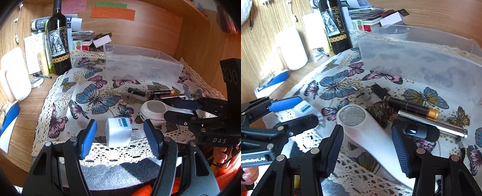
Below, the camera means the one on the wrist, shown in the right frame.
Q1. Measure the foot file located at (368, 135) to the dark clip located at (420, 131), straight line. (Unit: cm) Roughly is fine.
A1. Just about 6 centimetres.

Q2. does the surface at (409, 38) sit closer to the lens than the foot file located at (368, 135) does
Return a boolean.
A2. False

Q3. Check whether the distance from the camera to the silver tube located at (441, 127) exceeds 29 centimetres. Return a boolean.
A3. False

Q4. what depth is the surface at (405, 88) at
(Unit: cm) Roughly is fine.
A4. I'd say 20 centimetres.

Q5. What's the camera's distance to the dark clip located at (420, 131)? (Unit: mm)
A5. About 121 millimetres.

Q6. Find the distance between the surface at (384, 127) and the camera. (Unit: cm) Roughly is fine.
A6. 15 centimetres, roughly.

